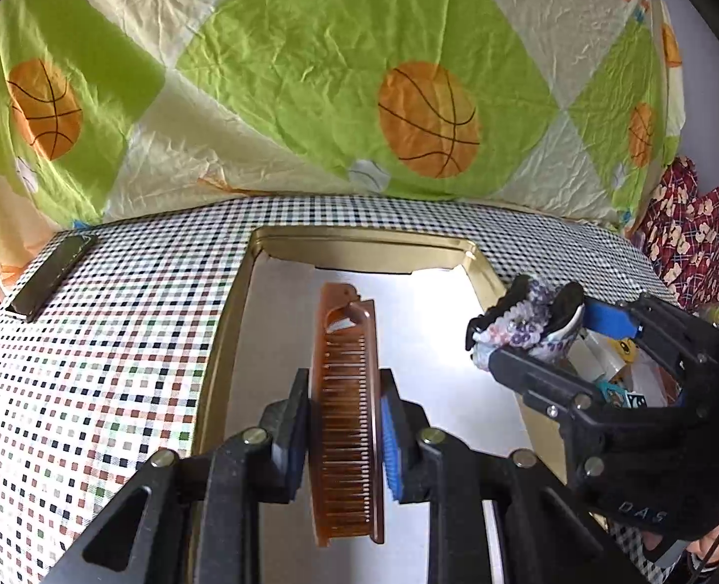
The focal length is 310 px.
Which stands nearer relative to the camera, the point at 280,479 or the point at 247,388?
the point at 280,479

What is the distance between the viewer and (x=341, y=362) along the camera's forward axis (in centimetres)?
10.6

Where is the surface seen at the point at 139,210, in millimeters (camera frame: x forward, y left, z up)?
(313, 286, 110)

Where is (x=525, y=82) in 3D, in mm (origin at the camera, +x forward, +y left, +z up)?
(307, -239, 296)

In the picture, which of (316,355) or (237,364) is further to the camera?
(237,364)

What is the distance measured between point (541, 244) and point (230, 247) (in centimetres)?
42.4

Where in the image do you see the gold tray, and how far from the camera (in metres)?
[232,320], 0.189 metres

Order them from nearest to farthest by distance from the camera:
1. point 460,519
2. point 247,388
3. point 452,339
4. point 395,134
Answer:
point 460,519 → point 247,388 → point 452,339 → point 395,134

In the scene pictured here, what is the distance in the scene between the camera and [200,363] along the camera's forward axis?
0.624 feet

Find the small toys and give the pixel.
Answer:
[621,360]

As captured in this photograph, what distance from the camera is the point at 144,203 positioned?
1.026ft

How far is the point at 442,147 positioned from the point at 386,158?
7.7 centimetres

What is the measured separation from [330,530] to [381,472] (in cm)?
2.8

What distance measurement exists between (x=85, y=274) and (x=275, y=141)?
0.908 feet

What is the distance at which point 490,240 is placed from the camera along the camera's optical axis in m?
0.378

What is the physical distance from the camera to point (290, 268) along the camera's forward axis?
10.07 inches

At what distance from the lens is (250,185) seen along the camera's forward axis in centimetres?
36.7

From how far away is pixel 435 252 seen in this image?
0.268m

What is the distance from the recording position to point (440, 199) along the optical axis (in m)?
0.442
